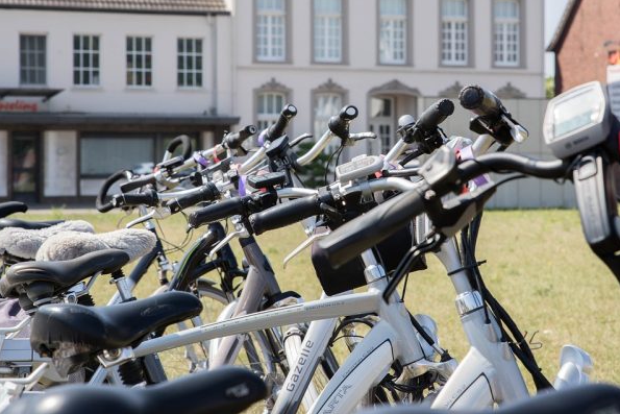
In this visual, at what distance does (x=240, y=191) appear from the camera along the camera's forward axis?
4644 millimetres

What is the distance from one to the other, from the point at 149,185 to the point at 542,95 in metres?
41.2

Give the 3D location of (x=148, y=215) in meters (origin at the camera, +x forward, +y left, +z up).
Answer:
(5.39, 0.73, -0.04)

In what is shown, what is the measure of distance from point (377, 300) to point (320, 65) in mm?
39615

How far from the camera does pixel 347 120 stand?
437 cm

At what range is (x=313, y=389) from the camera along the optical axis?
380 cm

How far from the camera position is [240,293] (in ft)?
15.4

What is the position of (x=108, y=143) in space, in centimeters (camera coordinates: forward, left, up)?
(4059, 685, 216)

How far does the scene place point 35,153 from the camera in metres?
39.8

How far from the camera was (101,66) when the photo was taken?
40745 millimetres

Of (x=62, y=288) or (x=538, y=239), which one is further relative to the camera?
(x=538, y=239)

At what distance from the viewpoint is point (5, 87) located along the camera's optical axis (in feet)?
129

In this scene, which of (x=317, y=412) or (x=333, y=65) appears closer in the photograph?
(x=317, y=412)

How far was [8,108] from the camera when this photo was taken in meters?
39.1

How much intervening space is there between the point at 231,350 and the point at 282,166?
2.43ft

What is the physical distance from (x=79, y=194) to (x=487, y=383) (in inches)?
1500

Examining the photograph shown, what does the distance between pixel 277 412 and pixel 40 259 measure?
124 centimetres

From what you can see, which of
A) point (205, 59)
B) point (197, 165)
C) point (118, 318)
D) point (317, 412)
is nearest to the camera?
point (118, 318)

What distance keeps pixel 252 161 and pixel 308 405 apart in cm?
148

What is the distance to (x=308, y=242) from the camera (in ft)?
11.5

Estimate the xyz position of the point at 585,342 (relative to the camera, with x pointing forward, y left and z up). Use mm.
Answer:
(8501, -1961, -966)

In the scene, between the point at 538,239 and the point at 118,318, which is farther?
the point at 538,239

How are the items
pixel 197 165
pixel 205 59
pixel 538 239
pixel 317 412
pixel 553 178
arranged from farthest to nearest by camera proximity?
pixel 205 59 → pixel 538 239 → pixel 197 165 → pixel 317 412 → pixel 553 178
